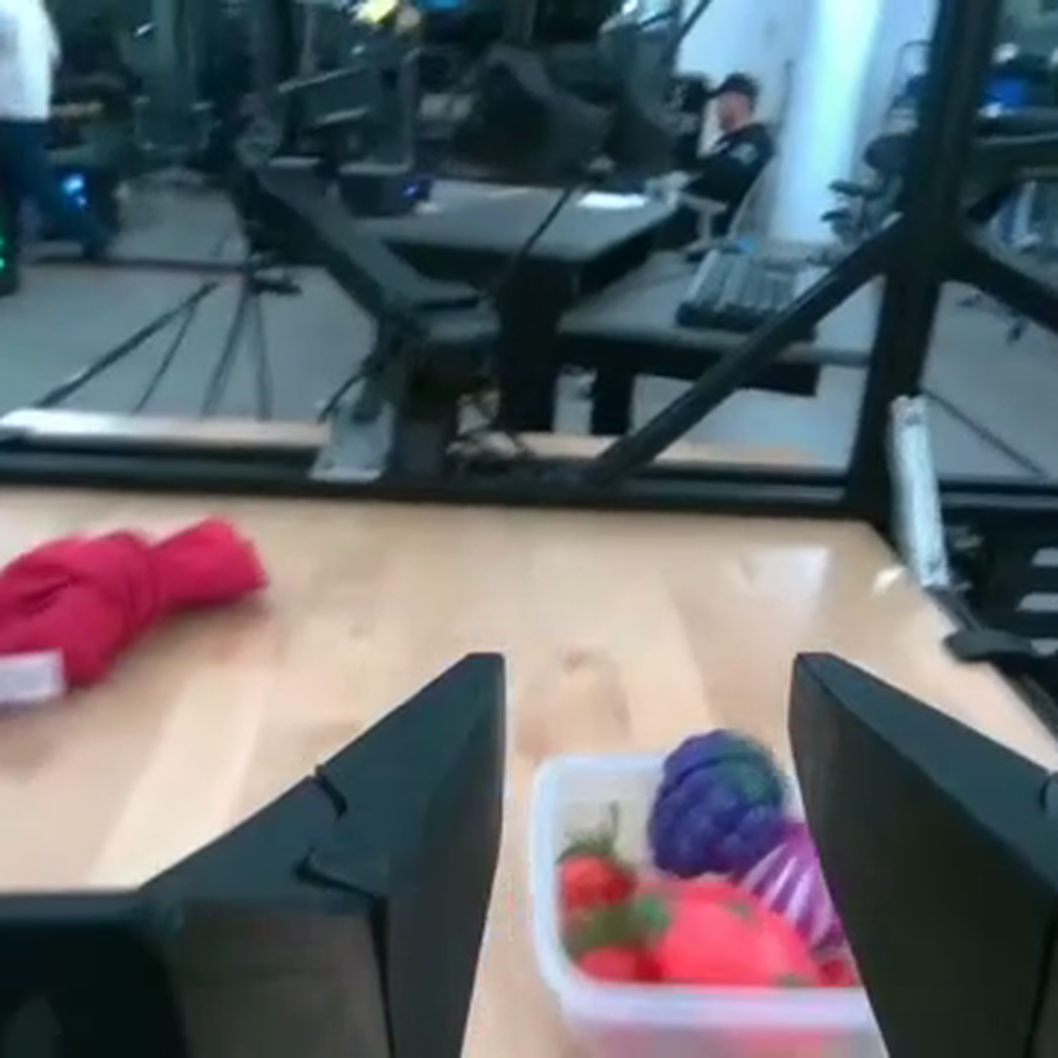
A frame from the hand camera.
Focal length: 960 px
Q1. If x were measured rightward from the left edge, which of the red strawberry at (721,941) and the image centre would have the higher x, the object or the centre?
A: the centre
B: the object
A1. B

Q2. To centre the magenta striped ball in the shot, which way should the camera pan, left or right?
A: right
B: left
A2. A

